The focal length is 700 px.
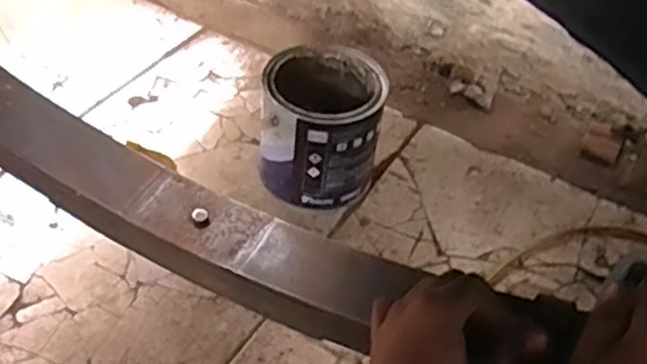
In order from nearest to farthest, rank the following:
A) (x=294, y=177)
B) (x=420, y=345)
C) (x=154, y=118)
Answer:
(x=420, y=345)
(x=294, y=177)
(x=154, y=118)

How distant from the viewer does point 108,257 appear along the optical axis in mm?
811

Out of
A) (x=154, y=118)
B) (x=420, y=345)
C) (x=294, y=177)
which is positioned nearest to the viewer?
(x=420, y=345)

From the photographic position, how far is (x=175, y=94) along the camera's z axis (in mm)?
1024

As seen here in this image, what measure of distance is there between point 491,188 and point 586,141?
0.564ft

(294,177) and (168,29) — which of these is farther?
(168,29)

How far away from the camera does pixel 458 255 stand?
0.86m

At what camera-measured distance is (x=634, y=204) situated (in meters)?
0.93

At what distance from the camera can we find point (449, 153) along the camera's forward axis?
97.2 cm

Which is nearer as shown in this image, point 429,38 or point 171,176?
point 171,176

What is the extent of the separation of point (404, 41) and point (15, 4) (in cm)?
62.9

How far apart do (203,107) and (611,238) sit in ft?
1.88

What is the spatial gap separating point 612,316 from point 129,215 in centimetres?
34.7

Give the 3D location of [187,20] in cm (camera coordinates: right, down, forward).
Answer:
(-22.2, -26.5, 114.7)

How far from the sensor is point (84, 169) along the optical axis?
56.1 cm

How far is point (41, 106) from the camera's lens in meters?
0.57

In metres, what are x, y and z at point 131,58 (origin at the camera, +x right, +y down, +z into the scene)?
(-0.288, -0.185, 1.057)

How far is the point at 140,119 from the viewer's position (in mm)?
985

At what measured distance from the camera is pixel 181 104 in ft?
3.31

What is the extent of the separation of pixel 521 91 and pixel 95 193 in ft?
2.33

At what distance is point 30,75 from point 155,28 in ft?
0.69

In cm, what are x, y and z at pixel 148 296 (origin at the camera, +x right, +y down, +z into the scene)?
(-19.5, 12.8, 78.7)

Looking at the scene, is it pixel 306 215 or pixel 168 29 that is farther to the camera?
pixel 168 29
